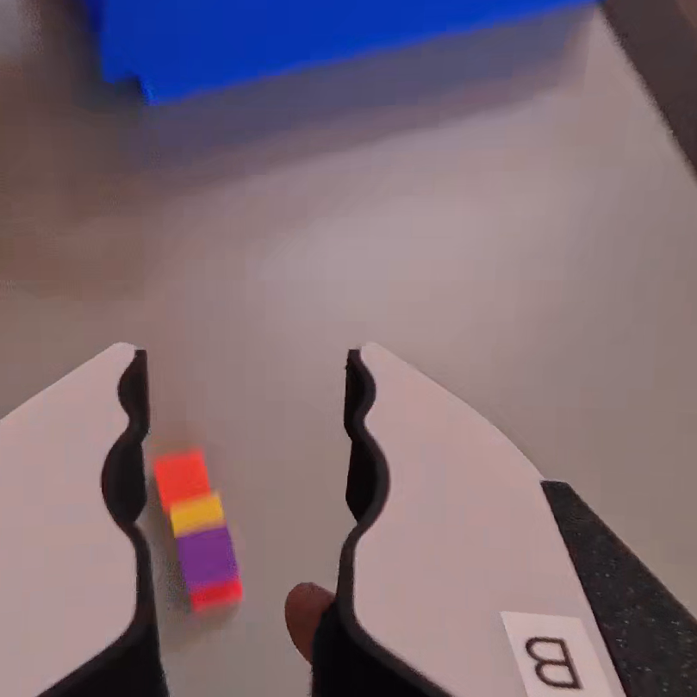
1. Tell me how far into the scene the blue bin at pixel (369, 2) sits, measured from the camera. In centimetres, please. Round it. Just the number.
34
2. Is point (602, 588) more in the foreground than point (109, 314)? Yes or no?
yes
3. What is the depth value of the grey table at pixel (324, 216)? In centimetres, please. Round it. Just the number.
35
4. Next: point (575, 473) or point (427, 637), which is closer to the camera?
point (427, 637)
